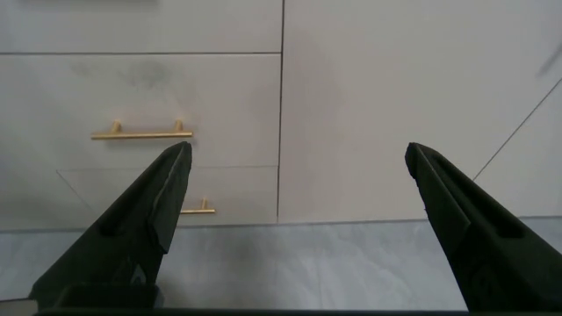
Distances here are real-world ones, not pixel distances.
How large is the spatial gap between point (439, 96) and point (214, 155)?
0.41 m

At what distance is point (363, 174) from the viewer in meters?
0.64

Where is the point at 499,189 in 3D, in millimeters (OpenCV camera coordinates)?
(545, 79, 701)

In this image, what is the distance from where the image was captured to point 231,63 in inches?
15.95

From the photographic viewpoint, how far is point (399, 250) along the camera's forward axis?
77.5 cm

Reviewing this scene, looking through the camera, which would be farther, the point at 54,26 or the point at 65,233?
the point at 65,233

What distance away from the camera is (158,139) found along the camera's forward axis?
51.1 cm

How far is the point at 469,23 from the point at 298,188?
1.439 feet

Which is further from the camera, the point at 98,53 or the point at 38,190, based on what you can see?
the point at 38,190

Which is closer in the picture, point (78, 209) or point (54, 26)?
point (54, 26)

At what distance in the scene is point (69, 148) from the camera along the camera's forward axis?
515 millimetres

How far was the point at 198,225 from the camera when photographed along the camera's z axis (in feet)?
2.66

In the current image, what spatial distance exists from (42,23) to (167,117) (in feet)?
0.62

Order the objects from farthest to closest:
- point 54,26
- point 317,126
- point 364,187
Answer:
point 364,187
point 317,126
point 54,26

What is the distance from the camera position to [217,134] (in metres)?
0.51

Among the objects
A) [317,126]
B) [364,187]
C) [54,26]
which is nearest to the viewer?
[54,26]

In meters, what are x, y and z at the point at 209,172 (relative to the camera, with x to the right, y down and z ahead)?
(-0.146, 0.032, 0.603)

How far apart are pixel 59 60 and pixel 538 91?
0.73 m

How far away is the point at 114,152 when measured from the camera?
53.0 centimetres

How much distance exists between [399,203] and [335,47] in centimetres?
49.5

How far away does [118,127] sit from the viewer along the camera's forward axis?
47.6 centimetres

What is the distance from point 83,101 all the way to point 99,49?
0.10 meters

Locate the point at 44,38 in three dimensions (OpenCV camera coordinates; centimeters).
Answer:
(-29.4, -15.0, 35.7)
